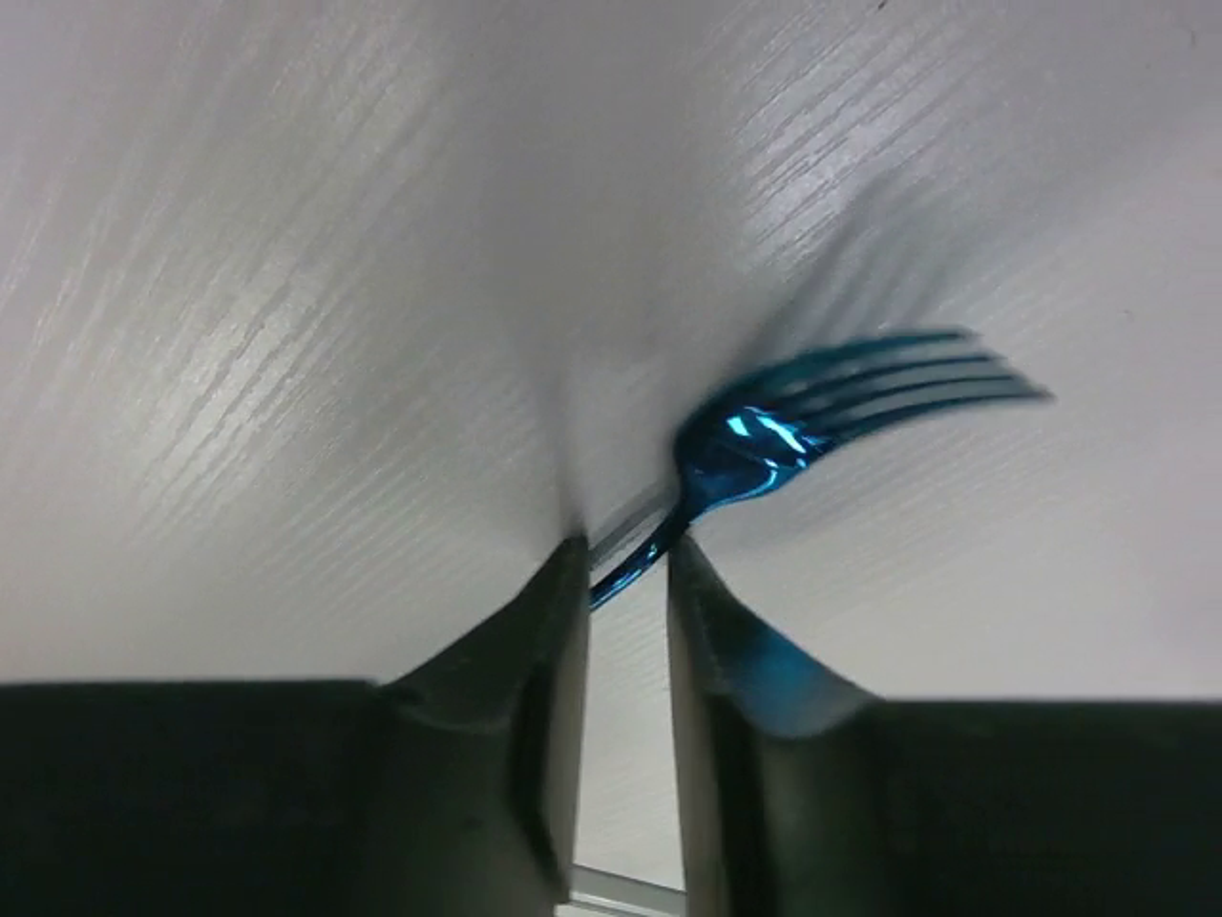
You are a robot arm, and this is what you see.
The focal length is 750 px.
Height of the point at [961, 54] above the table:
0 centimetres
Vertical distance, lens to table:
9 centimetres
